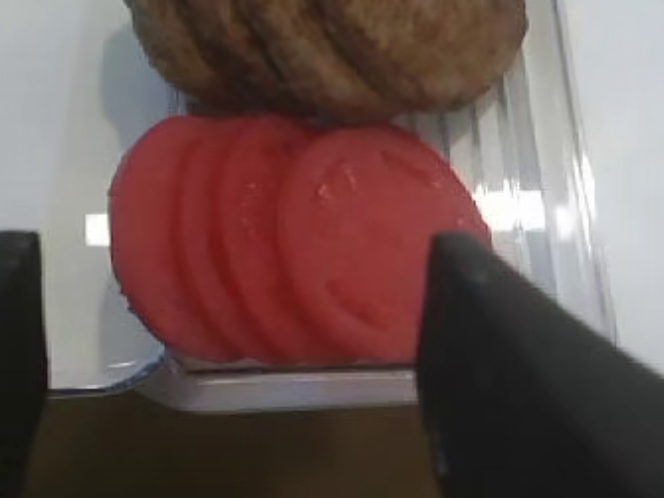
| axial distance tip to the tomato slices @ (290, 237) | 162 millimetres |
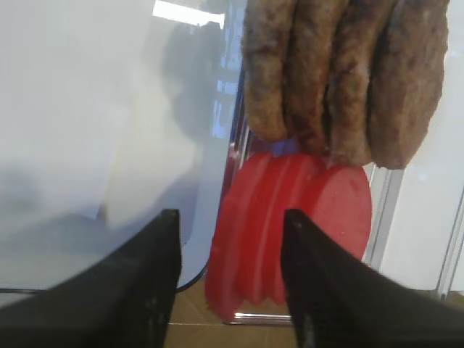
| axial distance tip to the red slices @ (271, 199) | 35 millimetres |
